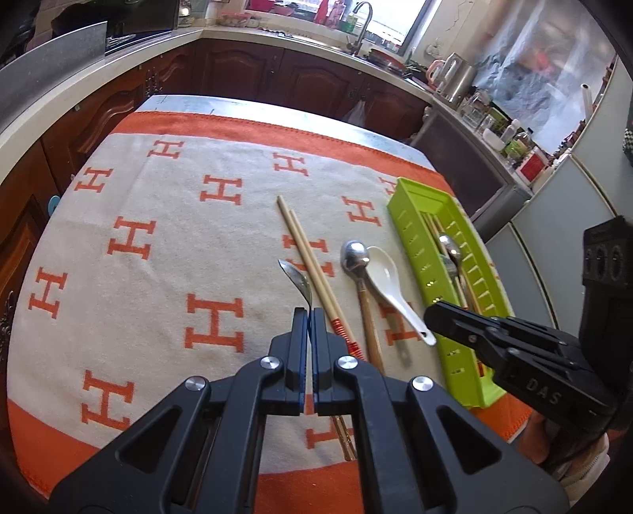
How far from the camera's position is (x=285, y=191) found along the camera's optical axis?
0.28 meters

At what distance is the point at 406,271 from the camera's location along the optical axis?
274 millimetres

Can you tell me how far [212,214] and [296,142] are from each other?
0.20 m

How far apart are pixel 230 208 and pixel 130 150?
7.23 inches

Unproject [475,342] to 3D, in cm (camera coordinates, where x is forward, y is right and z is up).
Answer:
(11.0, 9.6, -5.5)

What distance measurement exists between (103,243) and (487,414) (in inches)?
17.99

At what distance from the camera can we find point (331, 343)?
3.61 inches

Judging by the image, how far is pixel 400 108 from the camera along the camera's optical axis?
3.211 ft

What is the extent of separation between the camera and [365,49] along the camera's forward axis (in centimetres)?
104.4

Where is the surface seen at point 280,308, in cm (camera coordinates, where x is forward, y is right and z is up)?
(19.9, -2.5, -5.0)

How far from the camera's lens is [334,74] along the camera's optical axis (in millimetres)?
831

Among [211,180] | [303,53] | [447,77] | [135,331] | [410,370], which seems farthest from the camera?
[447,77]

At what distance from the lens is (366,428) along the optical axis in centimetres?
5.1

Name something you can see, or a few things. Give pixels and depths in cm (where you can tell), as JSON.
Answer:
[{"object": "chopsticks", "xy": [309, 259], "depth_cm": 23.3}, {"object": "tray", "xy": [408, 205], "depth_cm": 28.8}, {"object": "metal spoon", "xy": [297, 277]}]

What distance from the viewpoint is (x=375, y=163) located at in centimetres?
40.6

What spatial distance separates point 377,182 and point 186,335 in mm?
338

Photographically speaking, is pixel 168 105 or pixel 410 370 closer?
pixel 410 370

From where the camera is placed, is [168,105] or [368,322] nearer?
[368,322]
